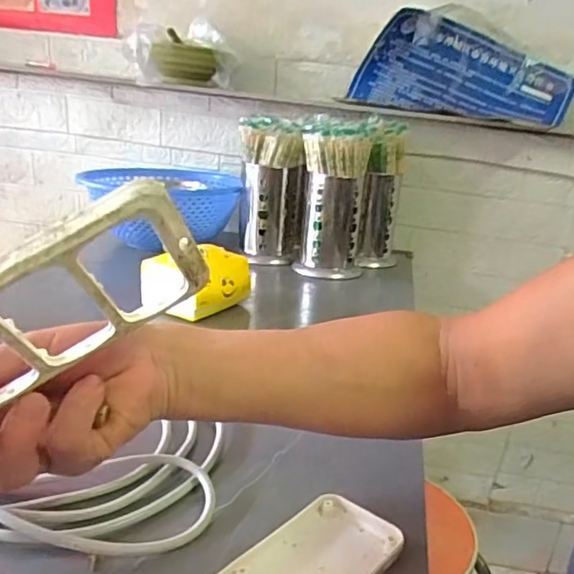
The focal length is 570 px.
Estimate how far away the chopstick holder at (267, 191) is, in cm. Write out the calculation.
Endpoints: (271, 117), (273, 266)
Physical span ~ 26.0 cm
Apparent span = sqrt((273 - 271)**2 + (266 - 117)**2) = 149 px
Distance = focal length * physical span / apparent span = 570 * 26.0 / 149 = 99.5 cm
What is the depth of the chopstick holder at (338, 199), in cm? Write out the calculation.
Endpoints: (340, 120), (327, 280)
Physical span ~ 26.7 cm
Apparent span = sqrt((340 - 327)**2 + (280 - 120)**2) = 161 px
Distance = focal length * physical span / apparent span = 570 * 26.7 / 161 = 94.5 cm
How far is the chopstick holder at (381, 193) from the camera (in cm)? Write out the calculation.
Endpoints: (387, 119), (375, 268)
Physical span ~ 26.5 cm
Apparent span = sqrt((387 - 375)**2 + (268 - 119)**2) = 149 px
Distance = focal length * physical span / apparent span = 570 * 26.5 / 149 = 101.4 cm
